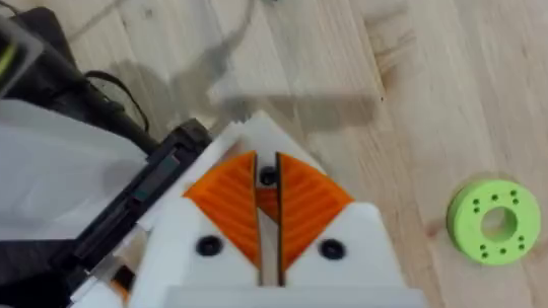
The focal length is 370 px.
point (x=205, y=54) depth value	0.372 m
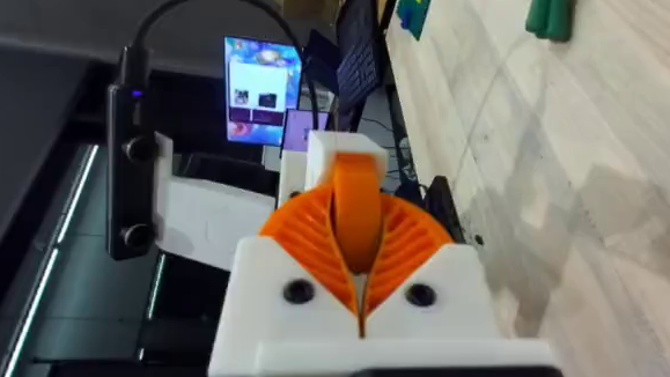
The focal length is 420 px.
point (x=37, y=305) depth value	2.517 m
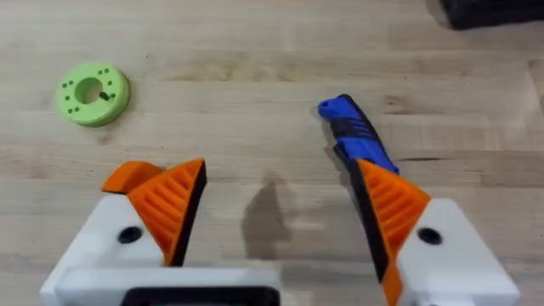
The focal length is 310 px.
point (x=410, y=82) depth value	0.409 m
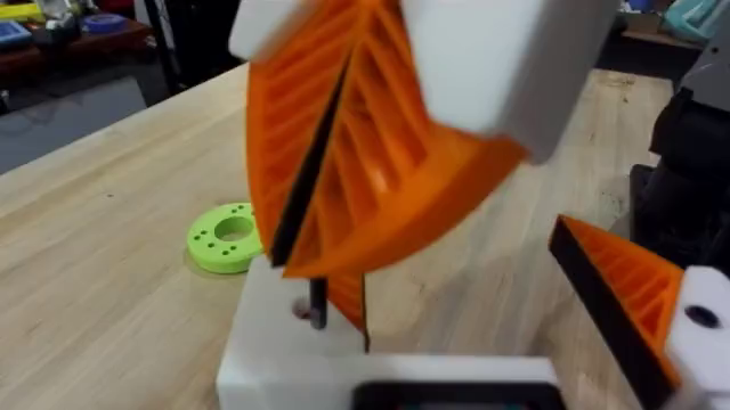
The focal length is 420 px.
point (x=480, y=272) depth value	0.397 m
